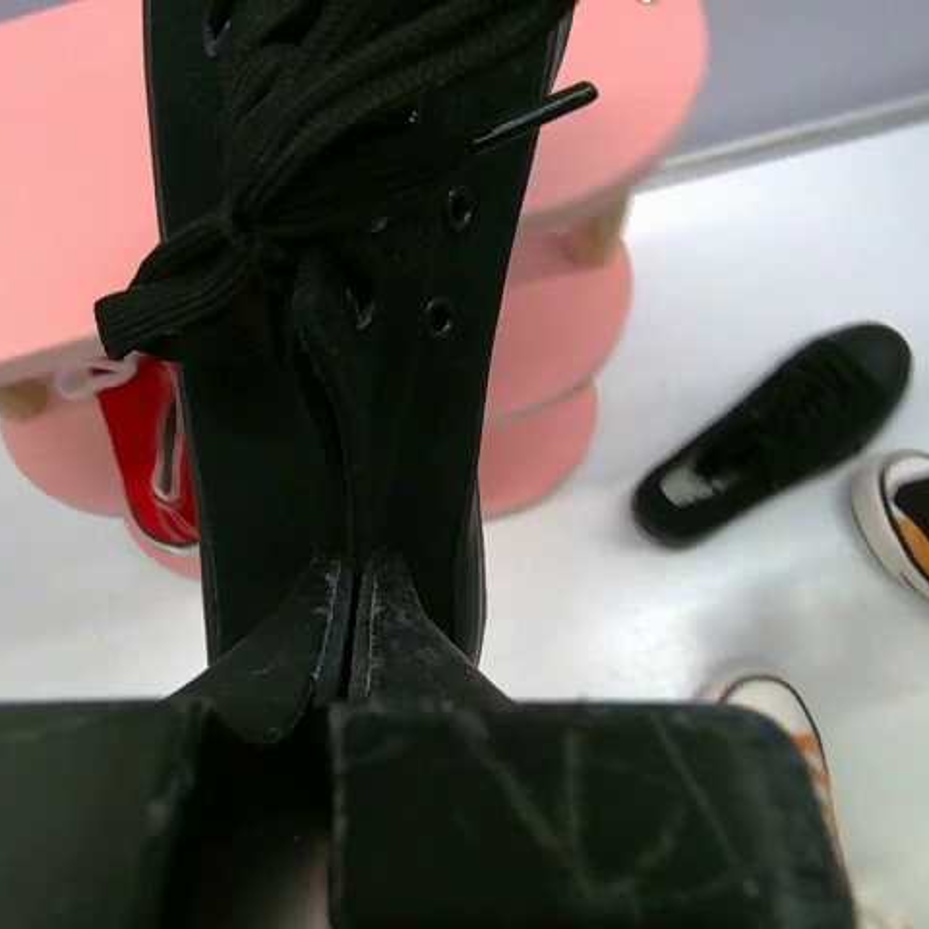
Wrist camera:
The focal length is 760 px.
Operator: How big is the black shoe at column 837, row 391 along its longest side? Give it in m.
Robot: 0.248
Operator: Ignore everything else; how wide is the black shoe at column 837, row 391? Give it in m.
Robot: 0.074
